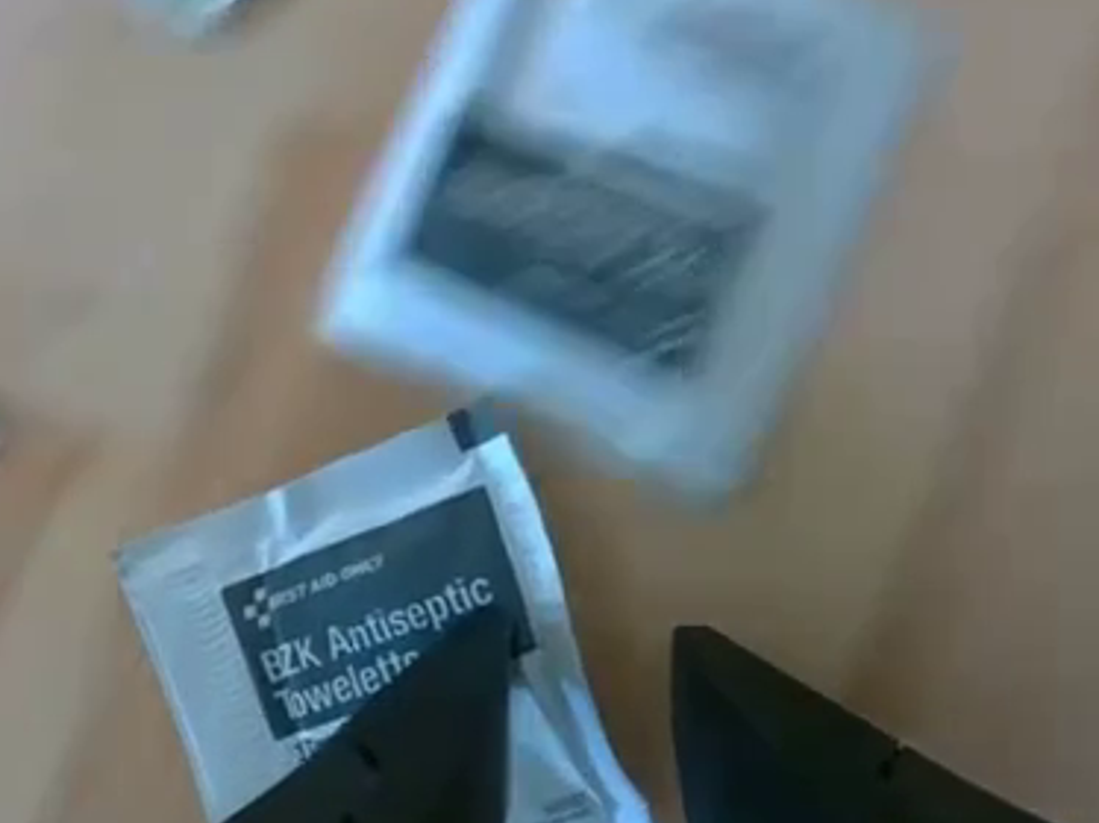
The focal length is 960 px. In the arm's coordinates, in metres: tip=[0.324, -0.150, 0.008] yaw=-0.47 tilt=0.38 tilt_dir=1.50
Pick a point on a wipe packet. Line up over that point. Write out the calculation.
Wipe packet: at (362, 645)
Going straight down, the gripper lands at: (590, 664)
Offset right in the image ~ -0.027 m
Offset up in the image ~ 0.002 m
Image right, in the arm's axes = (cos(yaw), sin(yaw)) = (cos(-0.47), sin(-0.47)) = (0.892, -0.453)
Image up, in the arm's axes = (-sin(yaw), cos(yaw)) = (0.453, 0.892)
Move = offset right * image right + offset up * image up = -0.027 * (0.892, -0.453) + 0.002 * (0.453, 0.892) = (-0.023, 0.014) m
Goal = tip + move = (0.324, -0.150) + (-0.023, 0.014) = (0.301, -0.136) m
Distance to move = sqrt((-0.023)**2 + 0.014**2) = 0.027 m
Lined up before moving (within 0.02 m)? 0.027 >= 0.02, so no
